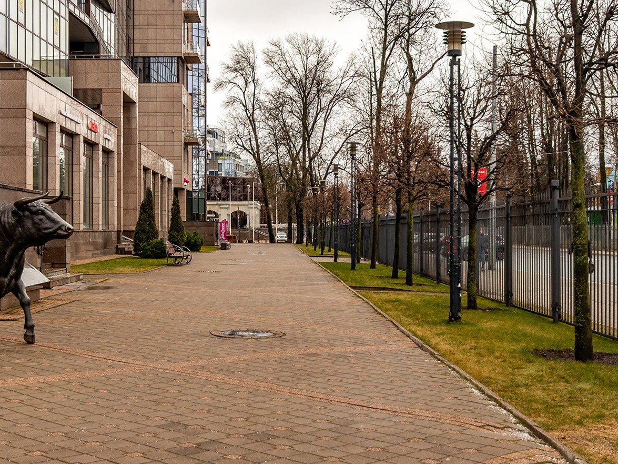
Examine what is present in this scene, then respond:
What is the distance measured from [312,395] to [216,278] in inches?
665

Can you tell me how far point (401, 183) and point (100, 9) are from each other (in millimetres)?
35014

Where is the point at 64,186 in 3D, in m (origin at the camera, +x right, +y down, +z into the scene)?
(-10.21, -1.91, 31.37)

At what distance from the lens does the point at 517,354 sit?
10.0 m

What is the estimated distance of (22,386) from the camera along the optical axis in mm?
7160

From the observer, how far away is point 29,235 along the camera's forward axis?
9263mm

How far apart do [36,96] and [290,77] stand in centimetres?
3609

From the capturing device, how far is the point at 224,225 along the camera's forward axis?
6633cm

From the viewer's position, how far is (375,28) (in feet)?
96.6

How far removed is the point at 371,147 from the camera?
28644 millimetres

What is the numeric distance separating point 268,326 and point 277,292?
656 centimetres

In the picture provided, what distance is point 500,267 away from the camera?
54.4ft

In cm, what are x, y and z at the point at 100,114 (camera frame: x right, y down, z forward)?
(-1119, -631, 4046)

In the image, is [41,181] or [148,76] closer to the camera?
[41,181]

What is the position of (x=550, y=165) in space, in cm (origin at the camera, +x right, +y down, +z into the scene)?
(1026, -285, 3348)

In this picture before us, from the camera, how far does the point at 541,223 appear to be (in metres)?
13.7

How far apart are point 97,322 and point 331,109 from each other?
51.5m

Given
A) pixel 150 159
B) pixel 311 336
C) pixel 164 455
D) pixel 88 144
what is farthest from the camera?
pixel 150 159

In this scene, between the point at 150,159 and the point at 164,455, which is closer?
the point at 164,455

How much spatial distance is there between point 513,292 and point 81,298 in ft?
29.7

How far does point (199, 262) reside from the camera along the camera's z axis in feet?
115

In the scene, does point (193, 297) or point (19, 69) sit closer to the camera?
point (193, 297)

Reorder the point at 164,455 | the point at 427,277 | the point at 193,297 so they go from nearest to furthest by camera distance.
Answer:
the point at 164,455 → the point at 193,297 → the point at 427,277
